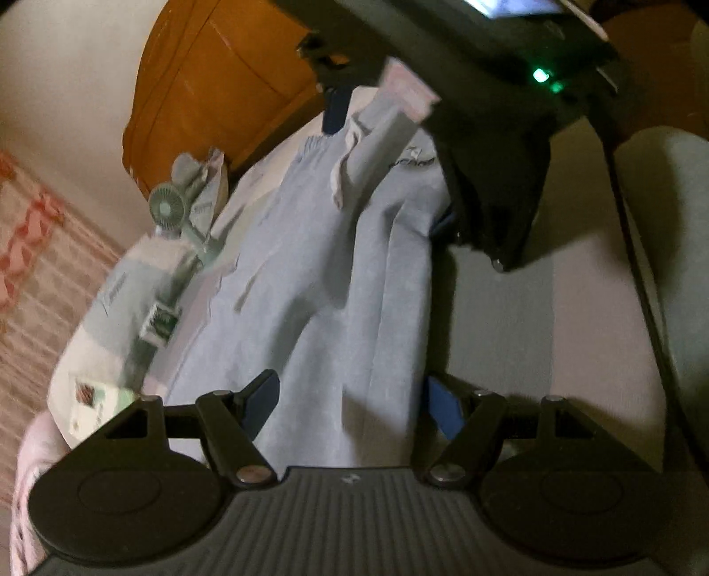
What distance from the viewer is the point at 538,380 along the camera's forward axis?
0.12m

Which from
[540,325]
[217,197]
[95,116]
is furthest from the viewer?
[95,116]

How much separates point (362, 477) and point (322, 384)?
0.470 ft

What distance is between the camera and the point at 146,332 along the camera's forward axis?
1.870 ft

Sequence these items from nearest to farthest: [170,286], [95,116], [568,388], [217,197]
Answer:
[568,388], [170,286], [217,197], [95,116]

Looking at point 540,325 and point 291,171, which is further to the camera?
point 291,171

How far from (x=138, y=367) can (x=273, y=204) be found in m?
0.49

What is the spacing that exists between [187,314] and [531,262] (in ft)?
1.94

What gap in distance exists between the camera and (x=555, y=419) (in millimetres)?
74

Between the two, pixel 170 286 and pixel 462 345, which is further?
pixel 170 286

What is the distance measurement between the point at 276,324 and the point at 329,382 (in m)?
0.06

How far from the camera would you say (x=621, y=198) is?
0.12m

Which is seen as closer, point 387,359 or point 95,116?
point 387,359

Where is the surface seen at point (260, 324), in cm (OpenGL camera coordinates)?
(-6.8, -1.9, -24.4)

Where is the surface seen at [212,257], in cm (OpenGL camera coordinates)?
(-28.8, 8.8, -64.6)

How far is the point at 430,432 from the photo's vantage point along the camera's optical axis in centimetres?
13.3

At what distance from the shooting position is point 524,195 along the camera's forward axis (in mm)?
105

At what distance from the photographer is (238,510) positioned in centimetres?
4.9

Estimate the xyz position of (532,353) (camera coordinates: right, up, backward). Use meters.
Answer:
(0.077, -0.023, -0.124)

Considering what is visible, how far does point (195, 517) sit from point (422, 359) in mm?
117

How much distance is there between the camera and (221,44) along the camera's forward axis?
649 mm

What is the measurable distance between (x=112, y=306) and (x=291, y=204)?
568mm

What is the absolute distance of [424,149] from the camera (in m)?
0.25
